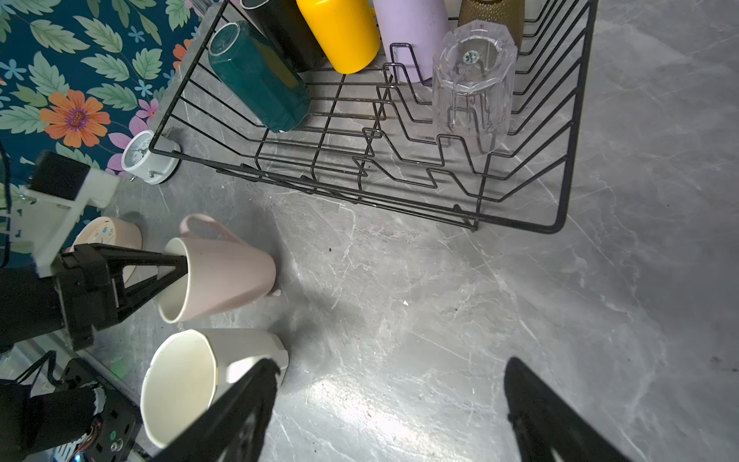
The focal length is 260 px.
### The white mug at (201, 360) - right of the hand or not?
No

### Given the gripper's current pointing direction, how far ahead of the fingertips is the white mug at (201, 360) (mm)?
117 millimetres

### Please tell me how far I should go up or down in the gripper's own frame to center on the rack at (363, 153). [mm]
Up: 6 millimetres

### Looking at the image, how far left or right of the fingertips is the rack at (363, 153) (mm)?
Left: 28 millimetres

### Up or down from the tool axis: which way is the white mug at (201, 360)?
Down

